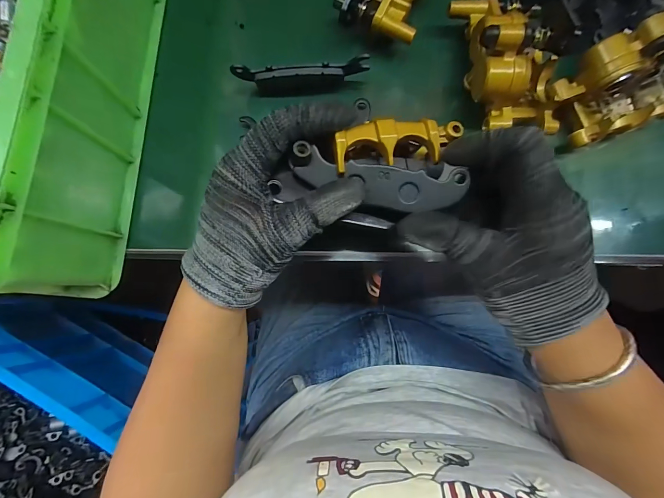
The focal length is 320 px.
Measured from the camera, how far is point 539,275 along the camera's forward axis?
0.577 ft

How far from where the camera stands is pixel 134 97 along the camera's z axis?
0.264m

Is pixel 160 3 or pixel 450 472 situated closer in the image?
pixel 450 472

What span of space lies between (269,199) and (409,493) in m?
0.172

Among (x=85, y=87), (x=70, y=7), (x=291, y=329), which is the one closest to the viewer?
(x=70, y=7)

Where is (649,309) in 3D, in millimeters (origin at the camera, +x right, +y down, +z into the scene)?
(790, 150, 802)

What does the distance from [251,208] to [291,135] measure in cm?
4.8

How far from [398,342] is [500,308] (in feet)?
0.469

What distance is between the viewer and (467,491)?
153mm

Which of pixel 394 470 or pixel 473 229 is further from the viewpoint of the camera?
pixel 473 229

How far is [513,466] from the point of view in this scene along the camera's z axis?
0.563 ft

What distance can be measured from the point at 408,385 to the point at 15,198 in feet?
0.977

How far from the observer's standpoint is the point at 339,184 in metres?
0.191

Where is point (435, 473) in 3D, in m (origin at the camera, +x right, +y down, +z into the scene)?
(0.053, 0.115, 0.164)

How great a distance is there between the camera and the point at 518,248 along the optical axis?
7.11 inches

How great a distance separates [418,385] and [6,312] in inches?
30.44

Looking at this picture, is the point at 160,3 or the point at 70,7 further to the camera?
the point at 160,3

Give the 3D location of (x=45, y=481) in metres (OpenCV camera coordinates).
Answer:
(-0.416, 0.338, 0.466)

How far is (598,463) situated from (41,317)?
878mm

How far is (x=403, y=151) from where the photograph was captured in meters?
0.221

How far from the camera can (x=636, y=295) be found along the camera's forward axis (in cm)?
82.1

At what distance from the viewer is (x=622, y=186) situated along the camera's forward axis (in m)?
0.263

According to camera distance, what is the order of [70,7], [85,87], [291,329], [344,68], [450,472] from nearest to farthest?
1. [450,472]
2. [70,7]
3. [85,87]
4. [344,68]
5. [291,329]
